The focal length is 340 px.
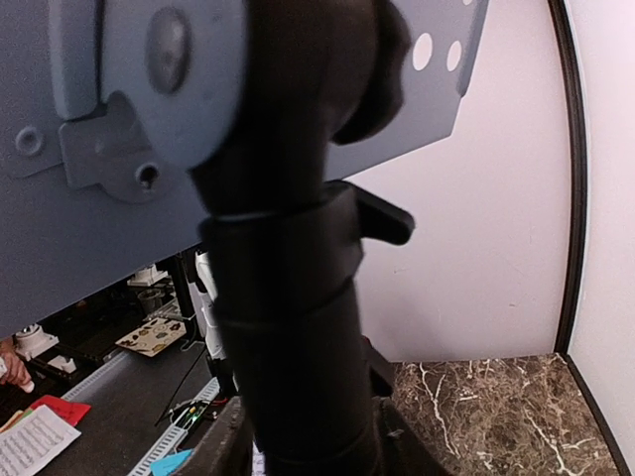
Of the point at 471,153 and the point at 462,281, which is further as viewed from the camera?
the point at 462,281

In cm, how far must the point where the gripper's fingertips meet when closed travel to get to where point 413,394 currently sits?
63.2

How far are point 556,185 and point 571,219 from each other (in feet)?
0.28

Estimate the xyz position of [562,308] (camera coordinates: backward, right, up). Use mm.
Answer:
(-649, 610, -167)

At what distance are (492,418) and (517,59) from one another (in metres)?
0.71

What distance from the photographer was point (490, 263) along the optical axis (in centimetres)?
68.1

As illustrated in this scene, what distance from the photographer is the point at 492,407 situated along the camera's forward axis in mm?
532

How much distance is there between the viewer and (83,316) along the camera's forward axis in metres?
3.13

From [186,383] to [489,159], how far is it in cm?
85.7

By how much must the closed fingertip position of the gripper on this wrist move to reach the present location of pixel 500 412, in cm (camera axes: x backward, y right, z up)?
(-42.2, 36.3, -27.5)

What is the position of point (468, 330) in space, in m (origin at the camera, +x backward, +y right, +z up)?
(-0.732, 0.383, -0.218)

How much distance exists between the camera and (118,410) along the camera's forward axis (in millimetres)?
637

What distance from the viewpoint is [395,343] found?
2.597 feet

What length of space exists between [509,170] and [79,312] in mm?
3974

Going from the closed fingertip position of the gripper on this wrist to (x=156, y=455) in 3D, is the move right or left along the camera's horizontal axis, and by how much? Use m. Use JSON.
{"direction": "left", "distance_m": 0.287}

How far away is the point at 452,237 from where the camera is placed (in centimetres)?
69.1

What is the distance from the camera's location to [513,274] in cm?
67.0

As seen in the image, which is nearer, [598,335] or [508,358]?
[598,335]

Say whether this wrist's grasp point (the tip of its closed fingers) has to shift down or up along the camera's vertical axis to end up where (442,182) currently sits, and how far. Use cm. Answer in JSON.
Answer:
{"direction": "up", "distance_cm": 16.9}

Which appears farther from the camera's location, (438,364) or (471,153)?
(438,364)

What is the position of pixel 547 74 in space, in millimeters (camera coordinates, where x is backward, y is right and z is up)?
(-537, 504, 346)

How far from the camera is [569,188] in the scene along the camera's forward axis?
586mm

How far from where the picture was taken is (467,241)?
684mm

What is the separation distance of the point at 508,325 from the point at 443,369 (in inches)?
7.78

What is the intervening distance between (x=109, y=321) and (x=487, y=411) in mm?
3438
